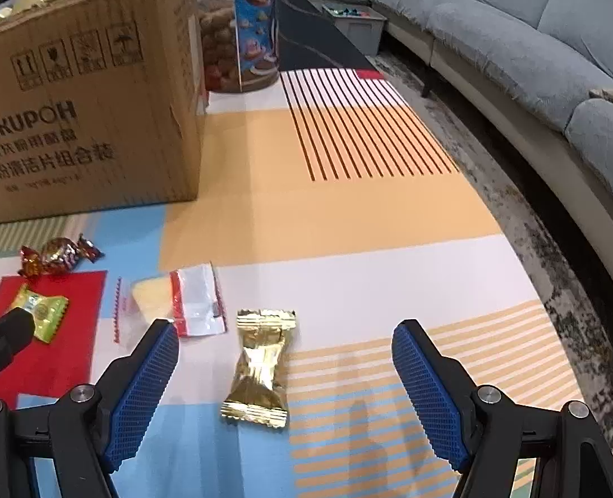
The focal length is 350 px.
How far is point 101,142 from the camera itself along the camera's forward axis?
179 mm

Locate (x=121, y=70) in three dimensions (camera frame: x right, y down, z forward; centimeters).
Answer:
(-9.8, -9.5, 14.8)

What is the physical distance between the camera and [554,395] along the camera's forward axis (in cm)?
15.1

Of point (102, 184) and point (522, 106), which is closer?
point (102, 184)

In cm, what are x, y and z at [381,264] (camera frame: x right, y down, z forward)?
(4.6, 1.0, 21.0)

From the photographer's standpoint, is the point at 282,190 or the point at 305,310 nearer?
the point at 305,310

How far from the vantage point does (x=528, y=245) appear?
75.9 centimetres

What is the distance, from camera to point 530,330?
180 mm

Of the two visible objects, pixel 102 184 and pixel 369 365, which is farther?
pixel 102 184

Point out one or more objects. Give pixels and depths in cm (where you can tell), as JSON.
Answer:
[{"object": "grey sofa", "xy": [533, 27]}, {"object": "blue cartoon label", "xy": [244, 30], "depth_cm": 29.5}, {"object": "cake", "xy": [174, 299], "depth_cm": 17.3}, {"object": "gold packet", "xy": [261, 369], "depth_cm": 15.5}]

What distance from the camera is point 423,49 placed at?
1141 mm

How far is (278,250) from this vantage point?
0.699ft

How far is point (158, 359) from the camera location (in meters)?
0.09

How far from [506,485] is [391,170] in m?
0.25

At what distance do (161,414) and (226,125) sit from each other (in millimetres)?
256

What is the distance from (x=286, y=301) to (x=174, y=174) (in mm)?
111

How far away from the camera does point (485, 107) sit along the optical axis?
88.3 cm

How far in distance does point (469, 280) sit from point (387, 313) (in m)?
0.06
